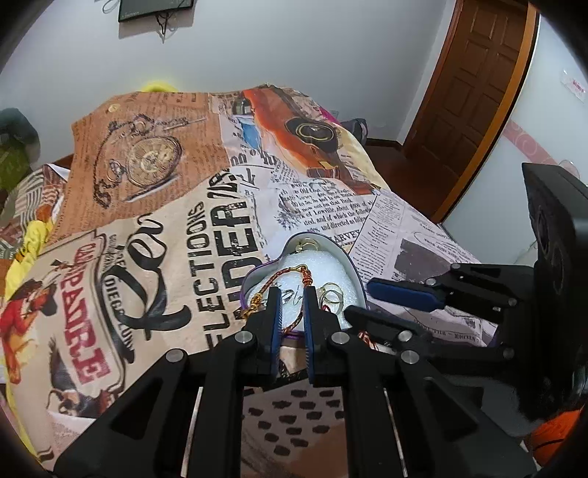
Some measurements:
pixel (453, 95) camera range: 1213 mm
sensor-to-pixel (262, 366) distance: 70 mm
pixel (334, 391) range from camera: 143 mm
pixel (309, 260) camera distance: 200 mm
